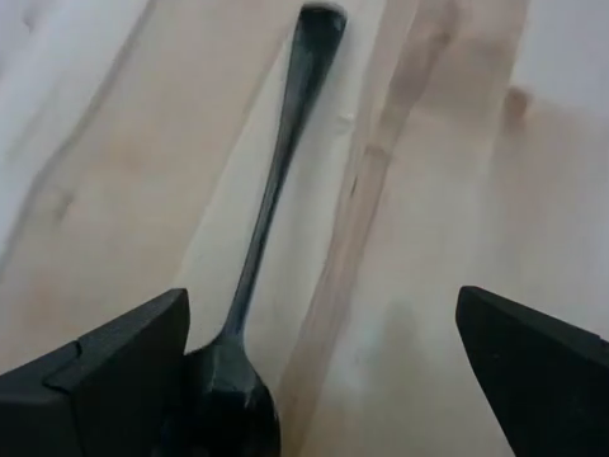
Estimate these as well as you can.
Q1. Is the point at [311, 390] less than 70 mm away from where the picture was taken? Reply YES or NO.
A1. NO.

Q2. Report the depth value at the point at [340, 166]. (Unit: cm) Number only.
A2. 14.8

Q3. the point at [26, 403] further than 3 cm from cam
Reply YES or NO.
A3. YES.

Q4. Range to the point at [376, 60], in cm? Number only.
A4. 16.2

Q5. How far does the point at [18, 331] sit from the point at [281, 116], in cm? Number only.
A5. 11.2

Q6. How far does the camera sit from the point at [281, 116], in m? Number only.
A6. 0.151

